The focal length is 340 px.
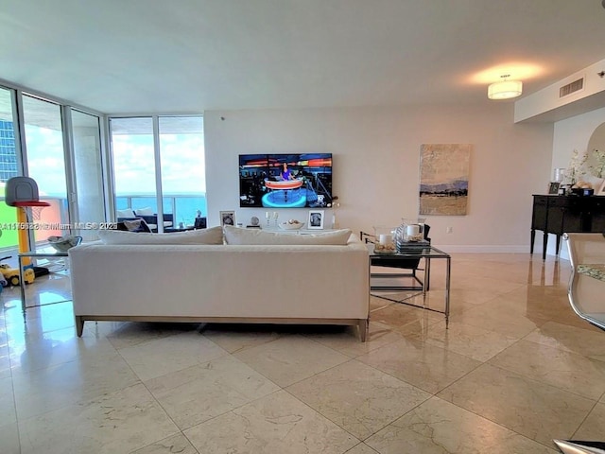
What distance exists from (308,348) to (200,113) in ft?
17.0

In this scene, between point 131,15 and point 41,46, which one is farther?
point 41,46

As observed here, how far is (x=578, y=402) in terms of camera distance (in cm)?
177

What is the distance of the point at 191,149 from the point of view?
642cm

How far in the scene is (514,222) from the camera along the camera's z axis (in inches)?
232

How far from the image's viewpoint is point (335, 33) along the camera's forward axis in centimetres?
307

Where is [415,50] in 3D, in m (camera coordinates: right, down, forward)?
(1.16, -1.81, 3.46)

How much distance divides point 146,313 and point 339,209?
4032mm

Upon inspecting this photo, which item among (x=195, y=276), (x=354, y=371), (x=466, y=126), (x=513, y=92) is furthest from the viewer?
(x=466, y=126)

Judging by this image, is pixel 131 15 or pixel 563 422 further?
pixel 131 15

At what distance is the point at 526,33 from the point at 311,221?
3863 millimetres

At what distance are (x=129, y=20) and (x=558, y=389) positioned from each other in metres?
4.02

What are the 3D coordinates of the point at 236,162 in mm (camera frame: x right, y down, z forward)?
(-1194, -1177, 6141)

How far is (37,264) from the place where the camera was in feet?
16.6

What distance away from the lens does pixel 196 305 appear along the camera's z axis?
8.45 ft

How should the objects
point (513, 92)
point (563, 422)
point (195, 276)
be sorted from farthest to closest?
point (513, 92), point (195, 276), point (563, 422)

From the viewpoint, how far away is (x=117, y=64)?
386 cm

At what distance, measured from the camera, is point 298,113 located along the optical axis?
5.95 m

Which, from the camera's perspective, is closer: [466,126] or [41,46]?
[41,46]

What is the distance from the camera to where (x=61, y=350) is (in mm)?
2400

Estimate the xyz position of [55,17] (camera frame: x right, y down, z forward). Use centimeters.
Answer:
(-206, -174, 281)

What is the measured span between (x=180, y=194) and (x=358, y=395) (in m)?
5.83

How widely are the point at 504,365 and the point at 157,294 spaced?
2462 mm
